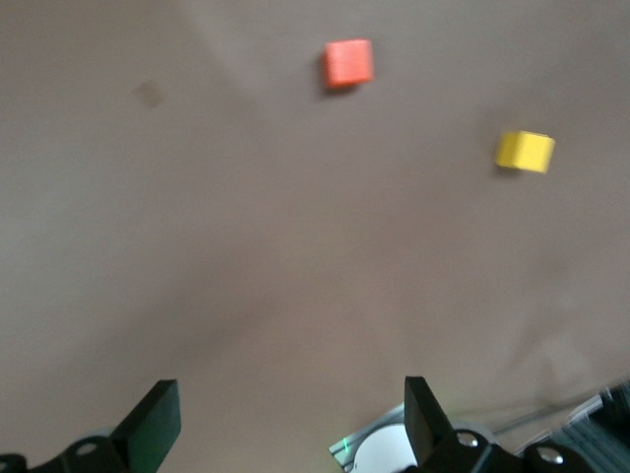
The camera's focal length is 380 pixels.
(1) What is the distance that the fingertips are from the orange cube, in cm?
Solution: 42.6 centimetres
